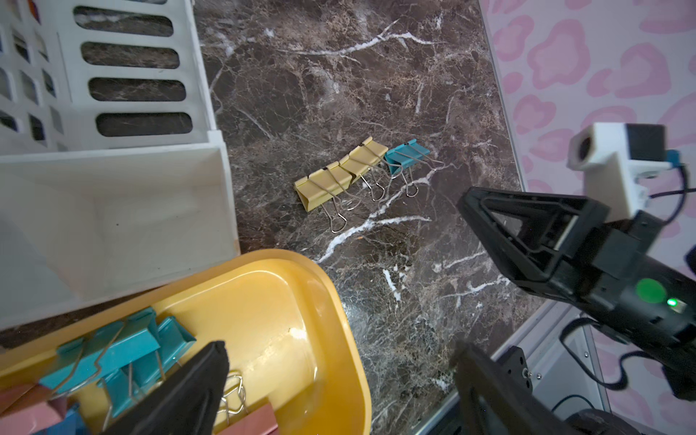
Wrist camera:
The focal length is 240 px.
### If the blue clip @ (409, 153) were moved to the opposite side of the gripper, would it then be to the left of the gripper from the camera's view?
yes

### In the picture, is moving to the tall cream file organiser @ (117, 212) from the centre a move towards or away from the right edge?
away from

